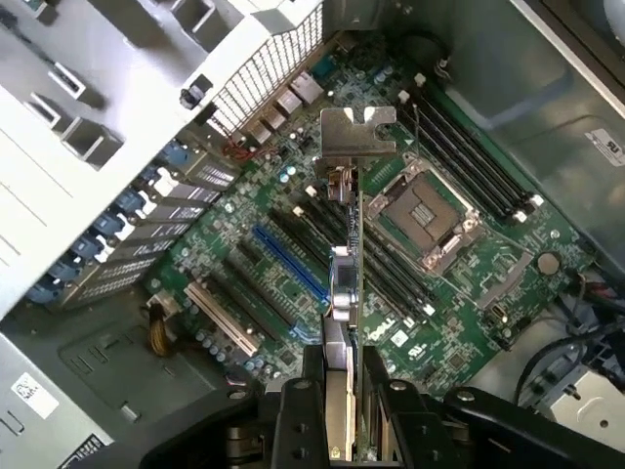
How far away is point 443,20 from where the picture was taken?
268mm

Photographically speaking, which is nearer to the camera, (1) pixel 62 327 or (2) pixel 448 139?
(1) pixel 62 327

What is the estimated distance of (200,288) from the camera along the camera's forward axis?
1.160ft

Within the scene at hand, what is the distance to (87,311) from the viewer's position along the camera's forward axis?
283 mm

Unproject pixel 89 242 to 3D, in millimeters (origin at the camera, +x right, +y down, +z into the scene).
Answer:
(-137, 2, 236)

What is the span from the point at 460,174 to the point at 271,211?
0.173 m

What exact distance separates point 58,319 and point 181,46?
268 mm

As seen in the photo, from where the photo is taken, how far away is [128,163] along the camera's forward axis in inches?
7.99

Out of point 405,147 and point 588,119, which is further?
point 405,147

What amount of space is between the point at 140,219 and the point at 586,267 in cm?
37.8

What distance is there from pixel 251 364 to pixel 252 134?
0.681 ft

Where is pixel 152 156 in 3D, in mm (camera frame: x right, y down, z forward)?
(-84, -44, 203)

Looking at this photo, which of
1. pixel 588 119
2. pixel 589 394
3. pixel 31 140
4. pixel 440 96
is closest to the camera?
pixel 588 119

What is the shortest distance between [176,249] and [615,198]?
35.8 centimetres

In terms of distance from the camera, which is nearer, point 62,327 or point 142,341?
point 62,327

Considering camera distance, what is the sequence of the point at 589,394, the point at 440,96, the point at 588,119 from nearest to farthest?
the point at 588,119
the point at 589,394
the point at 440,96

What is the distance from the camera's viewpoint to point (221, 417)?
0.091 m

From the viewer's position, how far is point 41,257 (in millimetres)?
205

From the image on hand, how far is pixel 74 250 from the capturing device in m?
0.234

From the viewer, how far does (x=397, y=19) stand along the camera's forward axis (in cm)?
30.3

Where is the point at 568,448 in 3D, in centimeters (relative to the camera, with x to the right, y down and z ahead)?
(5.3, 4.3, 7.8)

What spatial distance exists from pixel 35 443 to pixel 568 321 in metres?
0.422

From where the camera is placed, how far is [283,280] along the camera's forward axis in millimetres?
356
